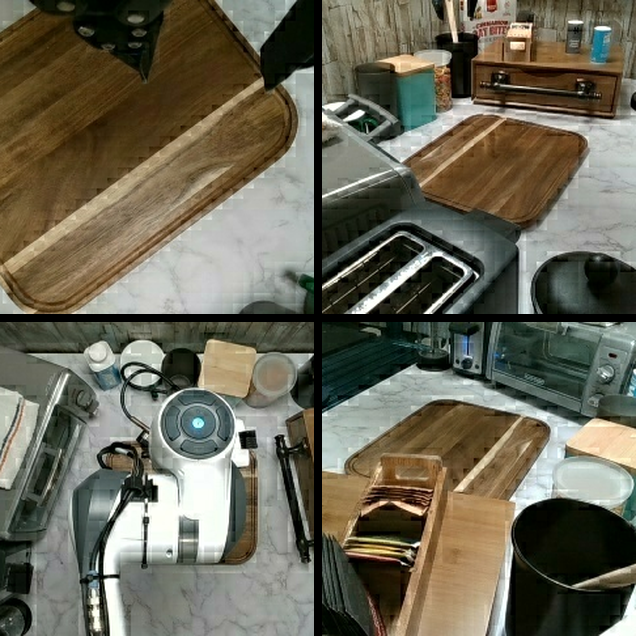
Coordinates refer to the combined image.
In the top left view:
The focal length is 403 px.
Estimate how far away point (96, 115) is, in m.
0.473
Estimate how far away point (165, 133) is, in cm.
47.0
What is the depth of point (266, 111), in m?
0.474
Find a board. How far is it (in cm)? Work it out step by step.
Position in the image: (94, 170)
Edges: (22, 18), (177, 234)
Apparent size = sqrt((177 - 22)**2 + (234 - 18)**2) = 266 px
True size ~ 31.5 cm
Distance = focal length * true size / apparent size = 403 * 31.5 / 266 = 47.7 cm
